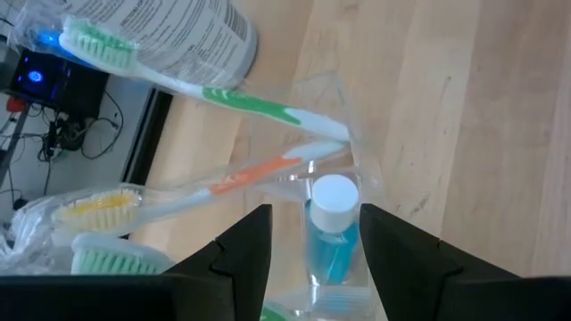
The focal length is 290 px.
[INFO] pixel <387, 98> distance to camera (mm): 221
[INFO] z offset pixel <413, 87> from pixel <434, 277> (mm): 154
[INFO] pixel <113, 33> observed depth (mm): 204
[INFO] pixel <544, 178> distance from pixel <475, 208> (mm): 39
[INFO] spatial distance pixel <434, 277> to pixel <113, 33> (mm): 242
